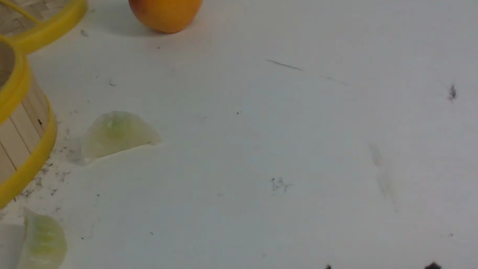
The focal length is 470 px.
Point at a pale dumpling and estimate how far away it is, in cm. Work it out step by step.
Location: (118, 132)
Opposite edges: (83, 141), (147, 124)
Apparent size = √((147 - 83)² + (141 - 124)²) = 66 px
Real size ≈ 5.1 cm
Depth = focal length · real size / apparent size = 470 · 5.1 / 66 = 36.3 cm
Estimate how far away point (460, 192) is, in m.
0.284
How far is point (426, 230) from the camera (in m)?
0.269
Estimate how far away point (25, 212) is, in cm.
31.4
